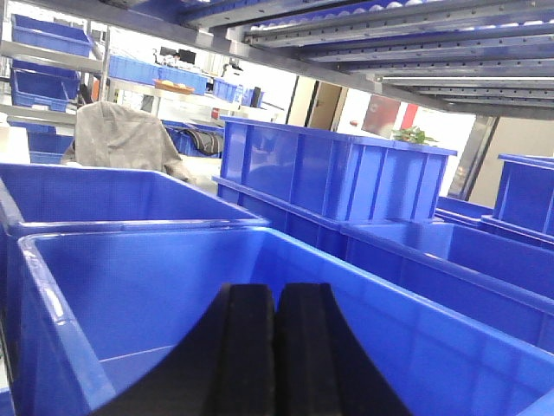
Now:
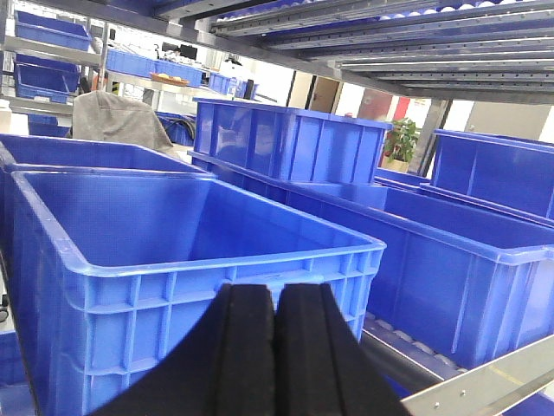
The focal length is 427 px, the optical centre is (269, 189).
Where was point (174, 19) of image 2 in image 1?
[205, 27]
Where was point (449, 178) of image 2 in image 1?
[519, 211]
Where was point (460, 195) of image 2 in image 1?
[535, 232]
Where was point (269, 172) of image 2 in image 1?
[323, 211]
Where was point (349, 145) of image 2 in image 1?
[411, 175]
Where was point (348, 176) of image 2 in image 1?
[409, 211]
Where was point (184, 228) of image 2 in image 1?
hidden
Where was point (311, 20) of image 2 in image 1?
[382, 30]
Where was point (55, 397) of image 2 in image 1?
out of view
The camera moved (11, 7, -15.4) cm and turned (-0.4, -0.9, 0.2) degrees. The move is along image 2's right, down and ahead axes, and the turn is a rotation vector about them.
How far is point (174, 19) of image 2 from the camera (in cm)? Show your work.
Match in image 1: (205, 27)
Lens distortion: small
With the camera's turn undone = (205, 27) rotated by (0.4, 0.9, -0.2) degrees = (211, 24)
Disparity in x = 211 - 174 = 37 px
Pixels from centre = 211 - 269 = -58 px
Depth = (focal length · move right - pixels from centre · move ahead) / disparity = (427 · 11 - (-58) · (-15.4)) / 37 = (4697 - 893.2) / 37 = 3803.8 / 37 = 102.8 cm
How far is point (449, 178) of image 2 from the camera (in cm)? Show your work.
Match in image 1: (519, 211)
Lens distortion: small
With the camera's turn undone = (519, 211) rotated by (0.4, 0.9, -0.2) degrees = (528, 207)
Disparity in x = 528 - 449 = 79 px
Pixels from centre = 528 - 269 = 259 px
Depth = (focal length · move right - pixels from centre · move ahead) / disparity = (427 · 11 - 259 · (-15.4)) / 79 = (4697 - (-3988.6)) / 79 = 8685.6 / 79 = 109.9 cm
